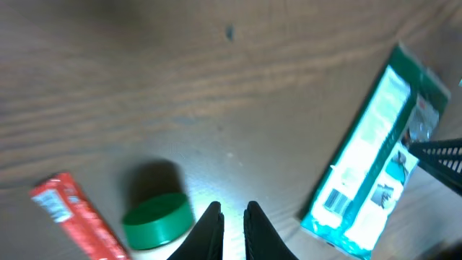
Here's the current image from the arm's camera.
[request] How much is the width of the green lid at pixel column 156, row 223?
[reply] 6.0 cm
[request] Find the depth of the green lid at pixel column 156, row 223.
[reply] 20.2 cm
